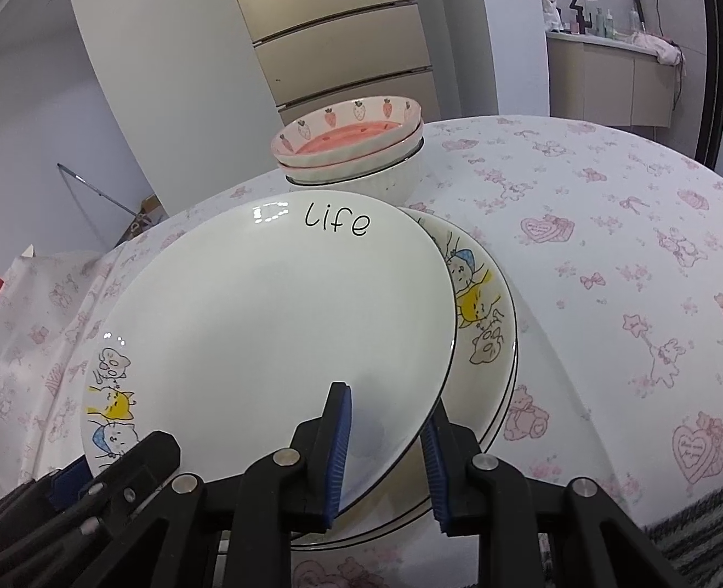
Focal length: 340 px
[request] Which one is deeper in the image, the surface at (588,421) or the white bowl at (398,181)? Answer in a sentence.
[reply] Of the pair the white bowl at (398,181) and the surface at (588,421), the one farther out is the white bowl at (398,181).
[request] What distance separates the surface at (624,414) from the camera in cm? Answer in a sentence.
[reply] The surface at (624,414) appears at a camera distance of 12.0 centimeters.
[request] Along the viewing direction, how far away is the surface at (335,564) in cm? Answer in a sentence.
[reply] From the viewpoint of this photo, the surface at (335,564) is 11.3 centimeters away.
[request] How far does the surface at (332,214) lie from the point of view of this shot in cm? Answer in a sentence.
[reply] From where the picture was taken, the surface at (332,214) is about 19.8 centimeters away.
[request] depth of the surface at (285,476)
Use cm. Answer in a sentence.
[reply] From where the picture was taken, the surface at (285,476) is about 6.8 centimeters away.
